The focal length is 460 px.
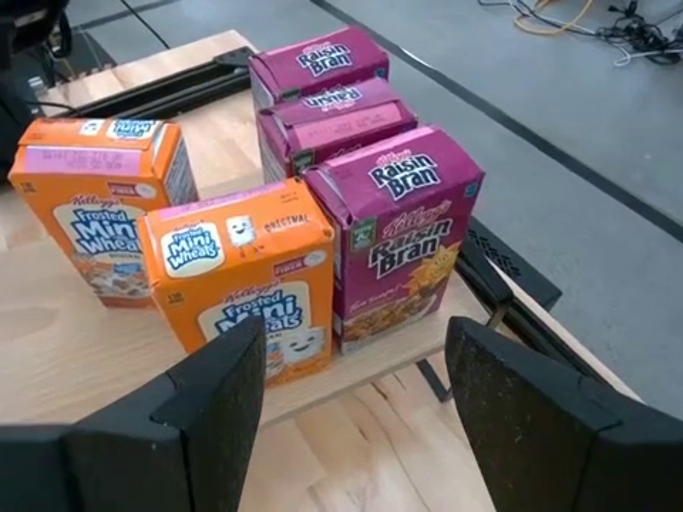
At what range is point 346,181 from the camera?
203 mm

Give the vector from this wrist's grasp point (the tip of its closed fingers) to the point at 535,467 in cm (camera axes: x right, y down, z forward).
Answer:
(2.6, 1.3, -3.7)

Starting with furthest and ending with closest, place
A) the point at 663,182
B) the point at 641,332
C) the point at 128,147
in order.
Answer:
the point at 663,182, the point at 641,332, the point at 128,147

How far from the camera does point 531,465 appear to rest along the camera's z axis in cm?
7.4

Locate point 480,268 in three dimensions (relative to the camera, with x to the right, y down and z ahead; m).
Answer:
(0.085, 0.008, 0.290)

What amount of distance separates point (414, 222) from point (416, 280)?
0.178 feet

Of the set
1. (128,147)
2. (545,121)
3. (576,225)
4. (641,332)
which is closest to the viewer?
(128,147)

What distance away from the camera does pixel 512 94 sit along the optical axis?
7.182ft

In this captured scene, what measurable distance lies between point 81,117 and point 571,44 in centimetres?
259.1

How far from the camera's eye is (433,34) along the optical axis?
2.567m

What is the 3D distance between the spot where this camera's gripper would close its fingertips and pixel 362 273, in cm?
11.6

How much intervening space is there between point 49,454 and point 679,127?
2.541 metres

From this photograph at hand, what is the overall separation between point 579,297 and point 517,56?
1.496 meters

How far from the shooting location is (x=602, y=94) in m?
2.194

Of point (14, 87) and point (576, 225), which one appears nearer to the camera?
point (14, 87)

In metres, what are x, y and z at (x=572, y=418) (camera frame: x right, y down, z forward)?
(0.031, 0.022, 0.064)

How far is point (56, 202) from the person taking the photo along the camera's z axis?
0.698ft

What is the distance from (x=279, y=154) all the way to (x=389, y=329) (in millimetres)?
128

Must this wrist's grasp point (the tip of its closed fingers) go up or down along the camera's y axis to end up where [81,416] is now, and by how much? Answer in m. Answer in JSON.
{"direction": "down", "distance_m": 0.072}

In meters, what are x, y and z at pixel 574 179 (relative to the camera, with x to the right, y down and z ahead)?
(0.894, -0.293, 1.823)

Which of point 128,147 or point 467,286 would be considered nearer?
point 128,147

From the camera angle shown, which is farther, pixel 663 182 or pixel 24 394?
pixel 663 182

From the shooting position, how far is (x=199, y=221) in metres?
0.183

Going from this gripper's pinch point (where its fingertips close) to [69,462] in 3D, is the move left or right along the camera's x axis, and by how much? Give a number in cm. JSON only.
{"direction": "left", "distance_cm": 2.5}

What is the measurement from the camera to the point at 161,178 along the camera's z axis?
204mm

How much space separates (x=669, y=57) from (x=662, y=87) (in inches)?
9.67

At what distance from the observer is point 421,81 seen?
226.6 cm
